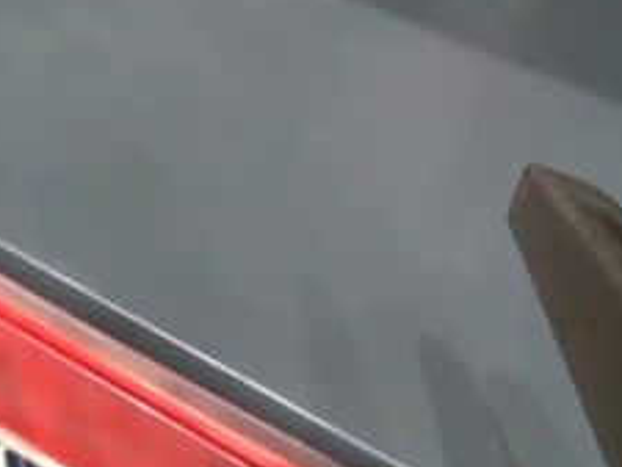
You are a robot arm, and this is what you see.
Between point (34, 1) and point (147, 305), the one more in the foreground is point (147, 305).
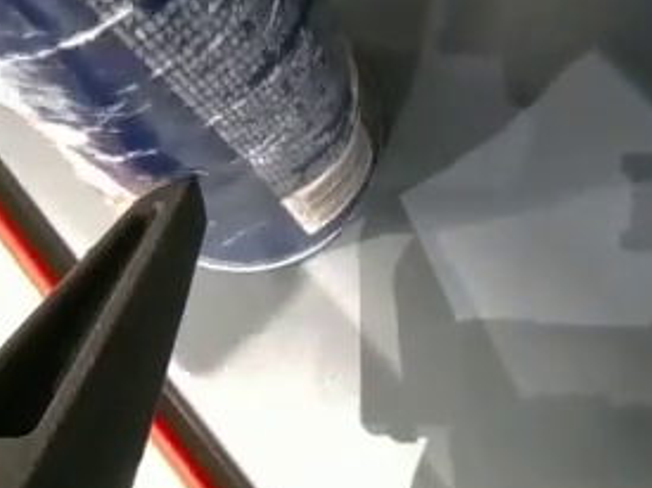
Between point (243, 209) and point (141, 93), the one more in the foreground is point (141, 93).
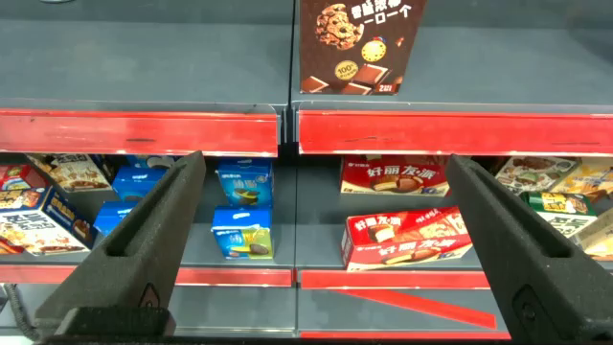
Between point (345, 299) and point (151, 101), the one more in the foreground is point (151, 101).
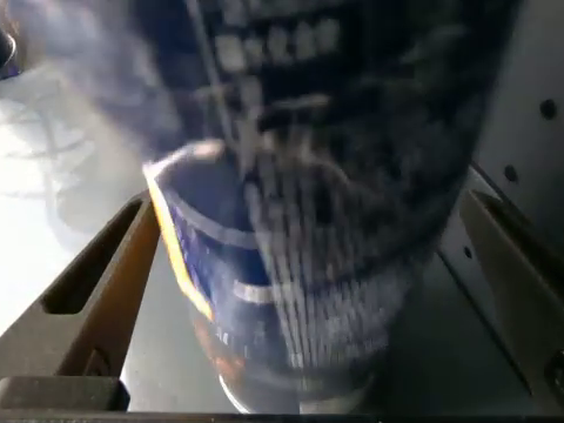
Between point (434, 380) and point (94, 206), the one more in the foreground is point (434, 380).
